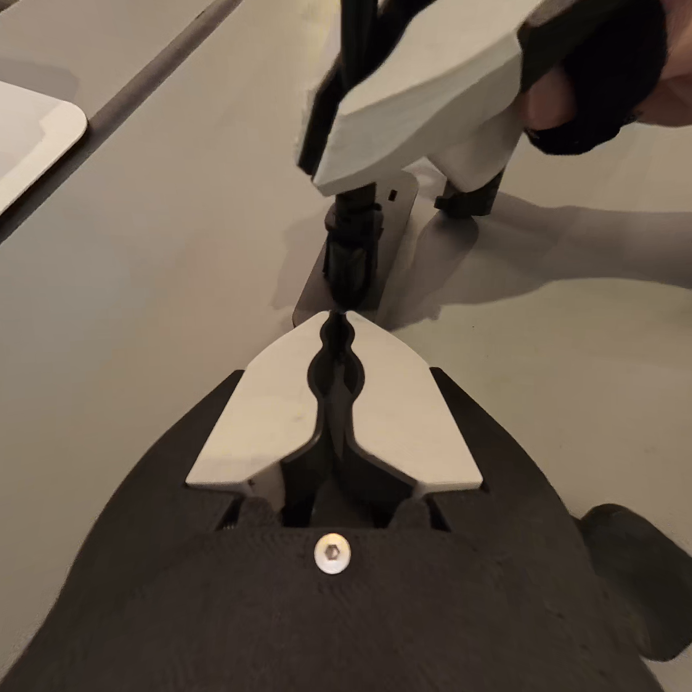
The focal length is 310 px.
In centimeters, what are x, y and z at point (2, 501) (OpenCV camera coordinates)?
(-15.0, 6.8, 13.4)

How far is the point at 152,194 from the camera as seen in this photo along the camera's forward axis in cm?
19.7

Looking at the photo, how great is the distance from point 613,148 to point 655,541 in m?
0.270

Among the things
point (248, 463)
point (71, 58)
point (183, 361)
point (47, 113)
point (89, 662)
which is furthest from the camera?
point (71, 58)

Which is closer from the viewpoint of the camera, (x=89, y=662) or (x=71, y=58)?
(x=89, y=662)

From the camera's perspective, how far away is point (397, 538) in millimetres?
53

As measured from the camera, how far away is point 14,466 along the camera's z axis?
13.9 centimetres

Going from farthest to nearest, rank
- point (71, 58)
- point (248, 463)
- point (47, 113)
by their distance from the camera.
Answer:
1. point (71, 58)
2. point (47, 113)
3. point (248, 463)

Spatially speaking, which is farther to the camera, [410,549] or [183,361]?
[183,361]

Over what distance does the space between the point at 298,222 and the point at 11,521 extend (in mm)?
202

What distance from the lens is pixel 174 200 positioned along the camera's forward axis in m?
0.197

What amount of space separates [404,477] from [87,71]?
1.223ft

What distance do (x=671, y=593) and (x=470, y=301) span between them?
0.136 metres

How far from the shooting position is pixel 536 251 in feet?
0.643

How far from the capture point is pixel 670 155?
0.232 m

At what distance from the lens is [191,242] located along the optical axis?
0.186 meters

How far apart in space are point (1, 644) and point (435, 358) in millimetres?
215

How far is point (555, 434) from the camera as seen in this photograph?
0.157 m

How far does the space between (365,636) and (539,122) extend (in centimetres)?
13.0

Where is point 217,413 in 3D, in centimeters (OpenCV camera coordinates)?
(-3.4, 1.8, 8.0)

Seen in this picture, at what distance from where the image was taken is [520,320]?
178 millimetres

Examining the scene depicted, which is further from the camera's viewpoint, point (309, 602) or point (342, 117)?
point (342, 117)

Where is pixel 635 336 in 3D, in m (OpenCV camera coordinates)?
(0.166, -0.006, 0.178)
